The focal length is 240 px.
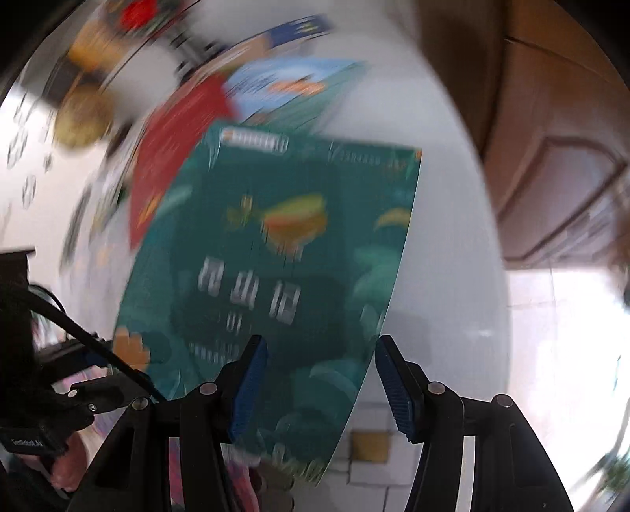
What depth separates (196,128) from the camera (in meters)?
0.192

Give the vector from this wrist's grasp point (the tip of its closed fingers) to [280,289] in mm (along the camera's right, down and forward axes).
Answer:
(-21, -31, 0)

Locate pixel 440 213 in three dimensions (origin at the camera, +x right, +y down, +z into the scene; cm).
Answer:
(6.9, -3.7, 12.2)

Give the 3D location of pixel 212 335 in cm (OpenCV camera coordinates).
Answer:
(-6.1, 3.3, 13.0)

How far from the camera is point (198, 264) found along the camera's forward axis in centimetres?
13.7

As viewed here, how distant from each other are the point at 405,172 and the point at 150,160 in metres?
0.286

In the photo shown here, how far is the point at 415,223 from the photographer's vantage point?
125mm

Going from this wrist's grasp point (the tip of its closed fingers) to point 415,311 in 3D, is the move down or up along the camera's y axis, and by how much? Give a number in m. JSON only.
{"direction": "up", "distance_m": 0.020}

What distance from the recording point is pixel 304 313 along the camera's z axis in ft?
0.411

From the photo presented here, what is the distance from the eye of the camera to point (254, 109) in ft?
0.588

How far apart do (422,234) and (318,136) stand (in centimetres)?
9.5

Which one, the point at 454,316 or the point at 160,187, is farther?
the point at 160,187

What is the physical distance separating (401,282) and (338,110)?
14.7 cm

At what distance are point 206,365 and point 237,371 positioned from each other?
2.39 inches

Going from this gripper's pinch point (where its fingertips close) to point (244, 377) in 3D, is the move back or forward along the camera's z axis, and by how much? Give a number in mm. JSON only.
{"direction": "back", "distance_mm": 49}

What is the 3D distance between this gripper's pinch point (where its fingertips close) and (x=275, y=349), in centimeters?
2.4

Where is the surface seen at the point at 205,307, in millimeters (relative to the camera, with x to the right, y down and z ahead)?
(-67, 17, 133)

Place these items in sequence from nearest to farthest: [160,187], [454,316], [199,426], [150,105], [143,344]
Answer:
1. [199,426]
2. [454,316]
3. [143,344]
4. [160,187]
5. [150,105]

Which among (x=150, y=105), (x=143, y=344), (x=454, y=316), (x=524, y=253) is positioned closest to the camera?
(x=454, y=316)

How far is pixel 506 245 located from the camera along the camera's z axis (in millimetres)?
528

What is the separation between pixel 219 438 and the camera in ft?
0.190

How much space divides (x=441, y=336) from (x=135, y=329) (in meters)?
0.192

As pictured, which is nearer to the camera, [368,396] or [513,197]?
[368,396]

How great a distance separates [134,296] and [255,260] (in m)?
0.096

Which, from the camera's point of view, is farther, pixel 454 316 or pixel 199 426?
pixel 454 316

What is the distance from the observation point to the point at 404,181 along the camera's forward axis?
13.1cm

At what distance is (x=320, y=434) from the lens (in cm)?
11.6
